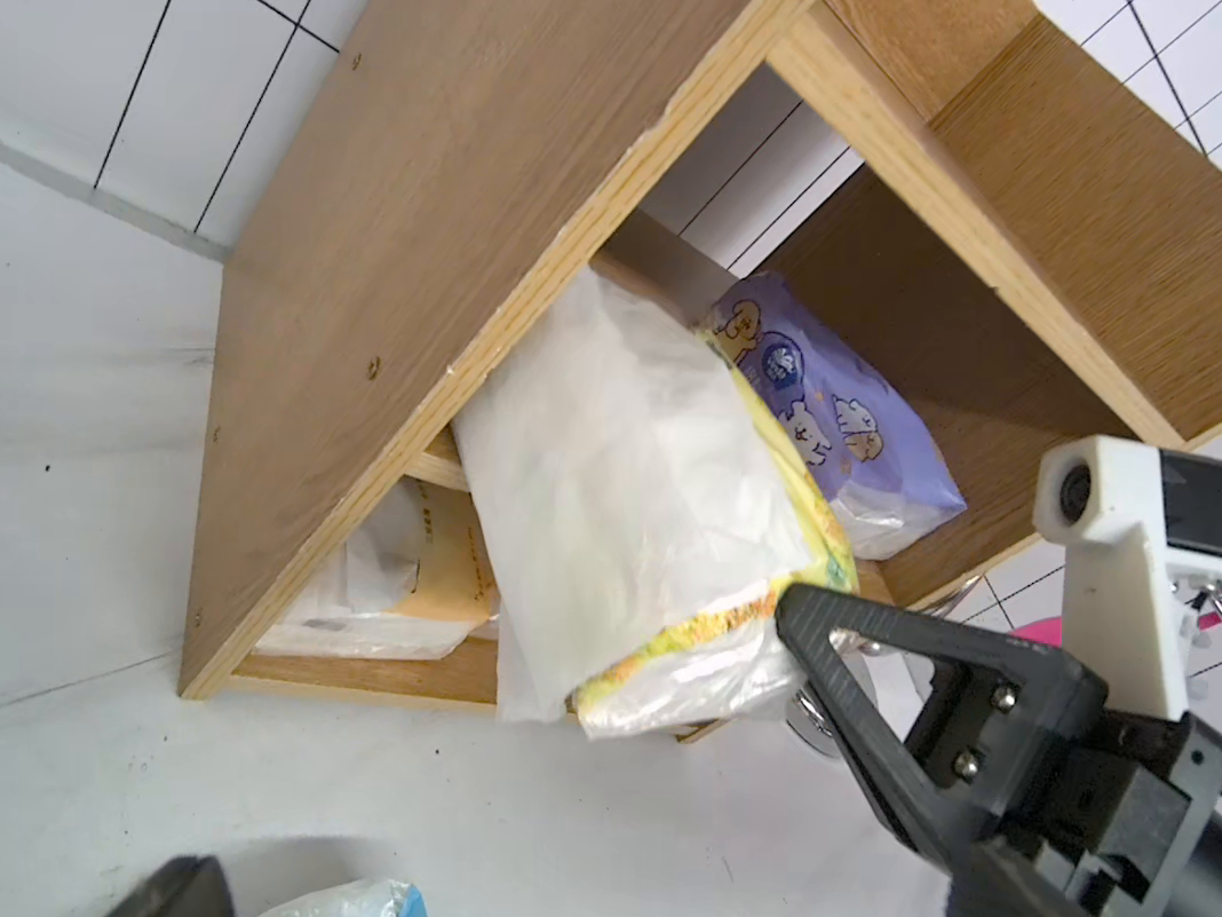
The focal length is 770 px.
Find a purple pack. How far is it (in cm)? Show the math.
Position in the image: (863, 439)
Edge pixels: (748, 278), (920, 536)
Apparent size = √((920 − 748)² + (536 − 278)²) = 310 px
Physical size ≈ 15.0 cm
Depth = focal length × physical size / apparent size = 770 × 15.0 / 310 = 37.3 cm
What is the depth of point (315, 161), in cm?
37.7
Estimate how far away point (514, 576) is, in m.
0.221
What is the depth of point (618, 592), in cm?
20.1
